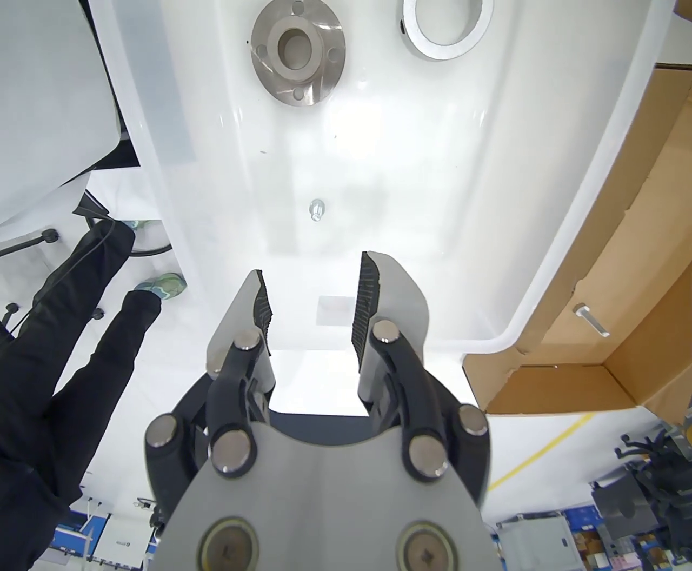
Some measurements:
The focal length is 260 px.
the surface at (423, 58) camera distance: 6.0 inches
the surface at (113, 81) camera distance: 3.6 inches
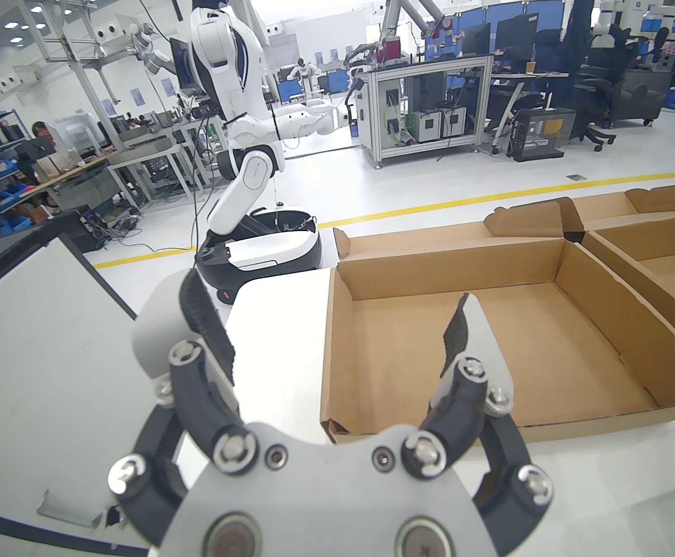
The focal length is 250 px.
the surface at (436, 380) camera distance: 10.8 inches
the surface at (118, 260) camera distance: 92.3 inches
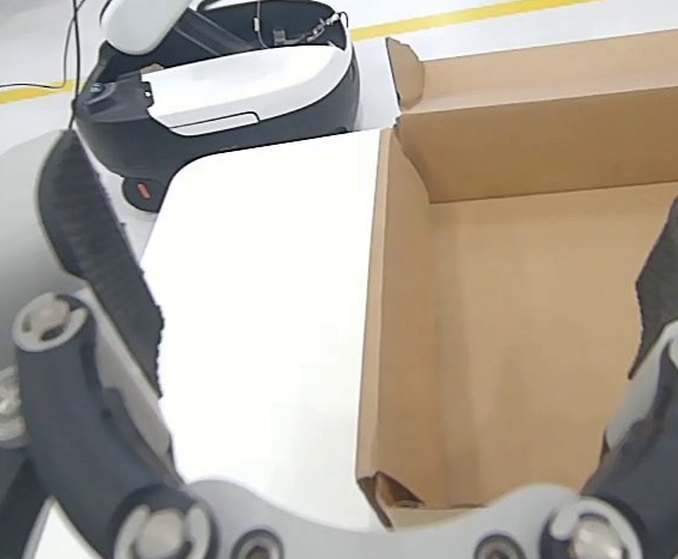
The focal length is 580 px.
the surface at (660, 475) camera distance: 2.8 inches
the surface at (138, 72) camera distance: 54.3 inches
